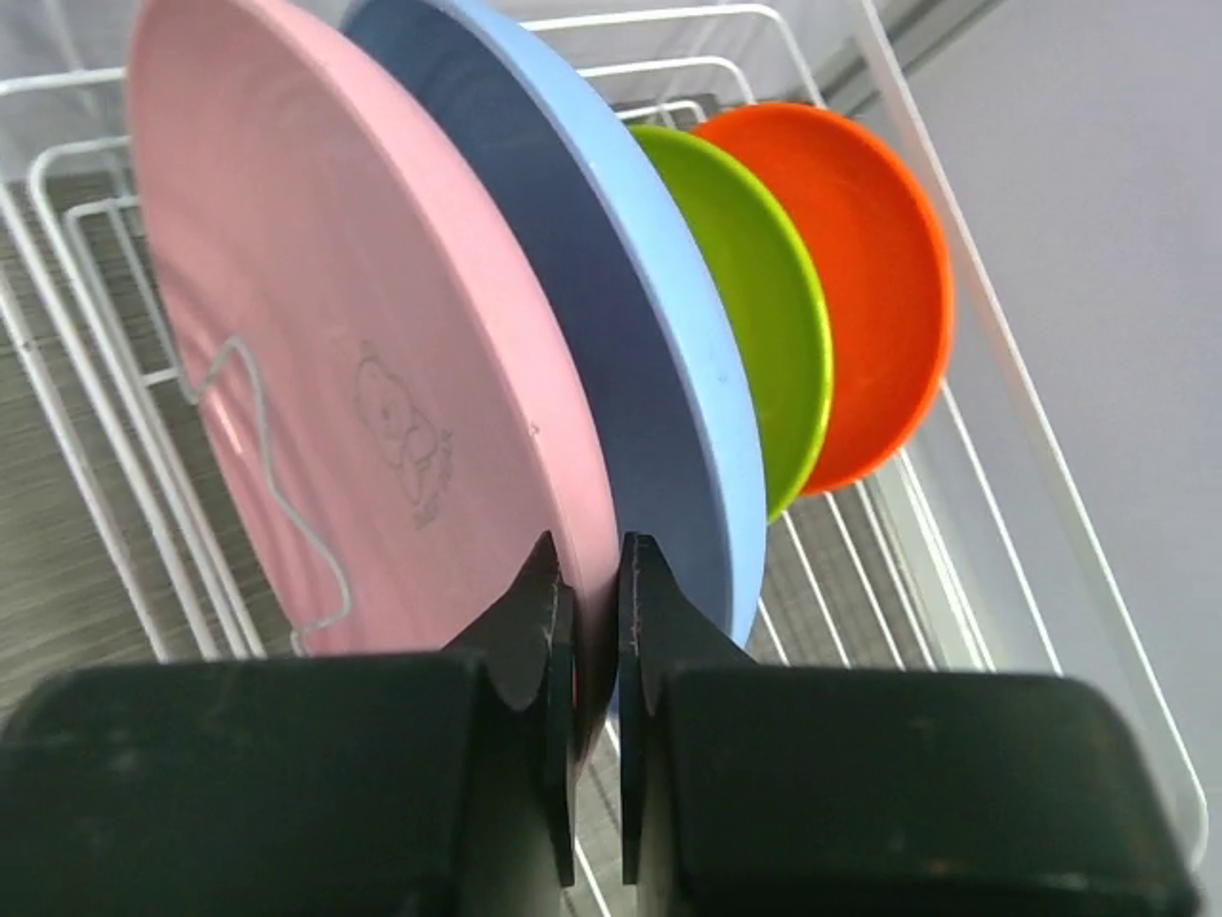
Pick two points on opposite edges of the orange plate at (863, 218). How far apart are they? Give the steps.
Real size ≈ 12.7 cm
Opposite edges: (795, 103), (897, 447)
Size in the image = √((897 - 795)² + (447 - 103)²) = 359 px
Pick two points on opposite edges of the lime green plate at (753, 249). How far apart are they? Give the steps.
Real size ≈ 10.6 cm
Opposite edges: (702, 139), (815, 460)
Size in the image = √((815 - 702)² + (460 - 139)²) = 340 px
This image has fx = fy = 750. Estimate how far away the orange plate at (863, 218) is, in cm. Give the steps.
Distance = focal length × real size / size in the image = 750 × 12.7 / 359 = 26.5 cm
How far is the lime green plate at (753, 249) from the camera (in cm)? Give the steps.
Distance = focal length × real size / size in the image = 750 × 10.6 / 340 = 23.4 cm
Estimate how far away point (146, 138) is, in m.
0.18
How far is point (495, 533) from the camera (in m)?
0.16
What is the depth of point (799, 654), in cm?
36.7
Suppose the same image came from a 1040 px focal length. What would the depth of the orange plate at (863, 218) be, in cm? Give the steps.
Distance = focal length × real size / size in the image = 1040 × 12.7 / 359 = 36.8 cm
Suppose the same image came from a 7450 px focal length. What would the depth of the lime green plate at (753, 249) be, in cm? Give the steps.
Distance = focal length × real size / size in the image = 7450 × 10.6 / 340 = 232.3 cm
